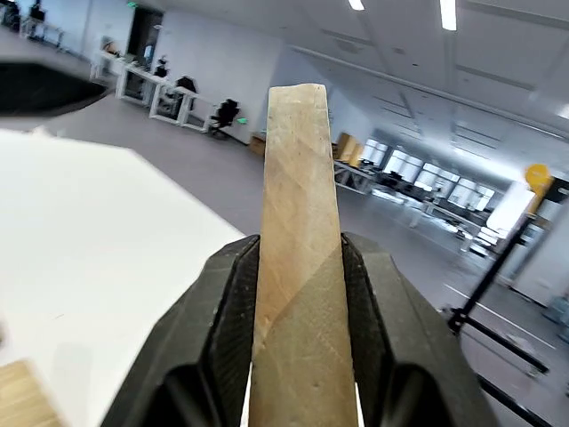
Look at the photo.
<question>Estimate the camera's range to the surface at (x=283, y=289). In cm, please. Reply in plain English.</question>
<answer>The distance from the camera to the surface at (x=283, y=289) is 8.0 centimetres.</answer>
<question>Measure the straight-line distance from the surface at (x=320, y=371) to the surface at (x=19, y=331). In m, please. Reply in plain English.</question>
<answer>distance from the surface at (x=320, y=371) to the surface at (x=19, y=331) is roughly 0.291 metres</answer>
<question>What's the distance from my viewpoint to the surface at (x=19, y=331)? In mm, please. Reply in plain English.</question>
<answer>The range from the camera to the surface at (x=19, y=331) is 226 millimetres.</answer>
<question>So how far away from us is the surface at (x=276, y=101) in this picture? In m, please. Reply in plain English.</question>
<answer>The surface at (x=276, y=101) has a depth from the camera of 0.117 metres.</answer>
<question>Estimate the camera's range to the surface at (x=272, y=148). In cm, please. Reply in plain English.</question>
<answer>The distance between the lens and the surface at (x=272, y=148) is 10.6 centimetres.</answer>
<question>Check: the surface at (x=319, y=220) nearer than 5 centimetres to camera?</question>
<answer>no</answer>
